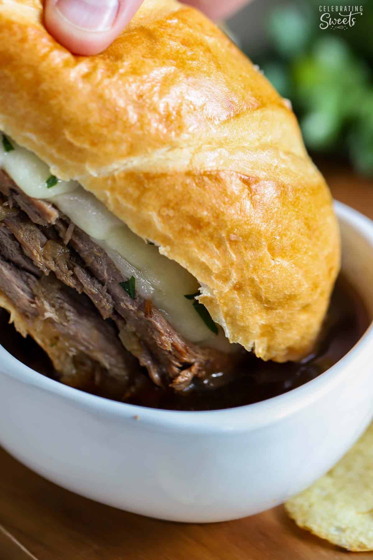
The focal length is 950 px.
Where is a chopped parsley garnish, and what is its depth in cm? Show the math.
Position in the image: (203, 312)
Opposite edges: (189, 293), (217, 333)
Size in pixels = √((217 − 189)² + (333 − 293)²) = 49 px
Real size ≈ 1.2 cm
Depth = focal length × real size / size in pixels = 950 × 1.2 / 49 = 23.3 cm
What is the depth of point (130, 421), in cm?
21.7
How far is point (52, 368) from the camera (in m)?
0.245
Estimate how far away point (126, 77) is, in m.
0.215
